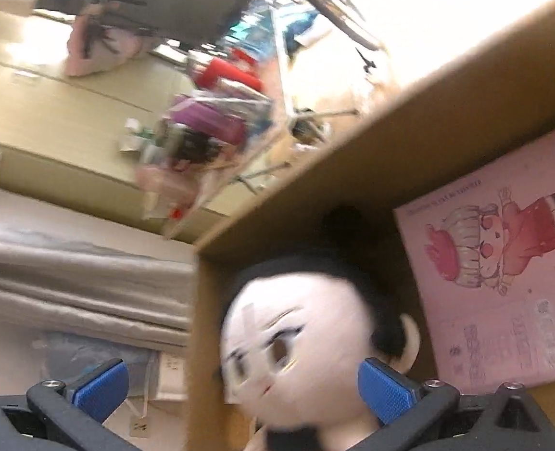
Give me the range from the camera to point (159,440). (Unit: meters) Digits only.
1.110

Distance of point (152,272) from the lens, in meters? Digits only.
1.017

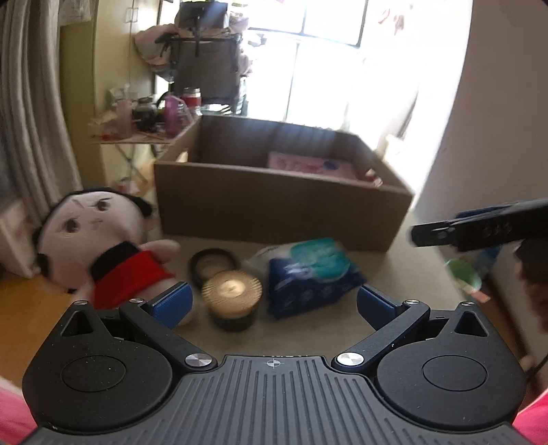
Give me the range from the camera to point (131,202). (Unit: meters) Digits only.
0.248

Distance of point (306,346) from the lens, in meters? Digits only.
0.250

